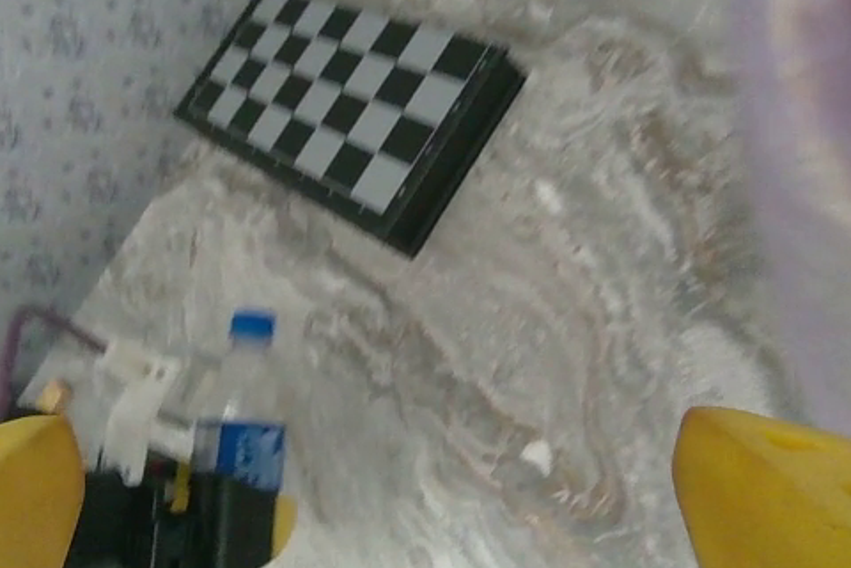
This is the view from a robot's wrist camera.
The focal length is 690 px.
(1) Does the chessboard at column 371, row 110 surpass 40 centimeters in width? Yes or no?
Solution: No
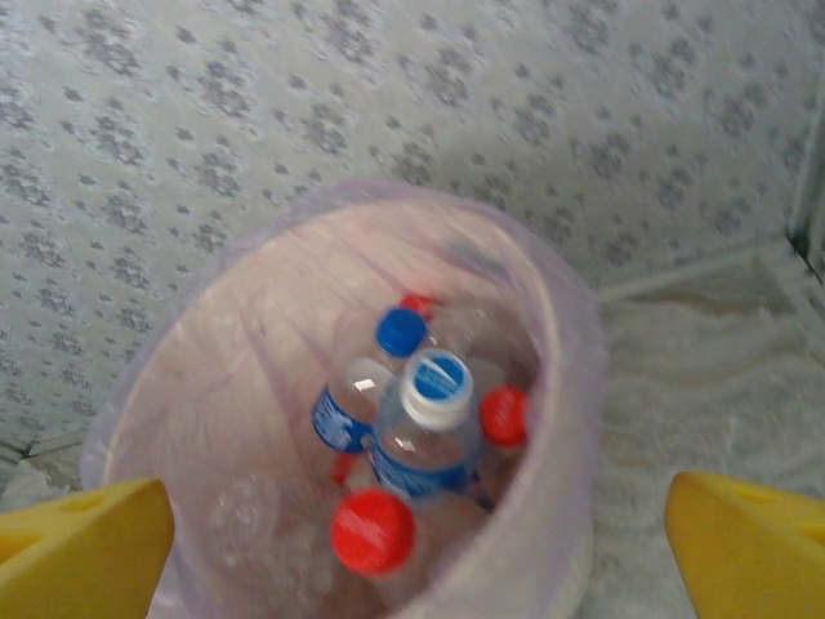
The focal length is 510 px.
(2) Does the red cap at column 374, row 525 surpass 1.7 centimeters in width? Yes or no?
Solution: Yes
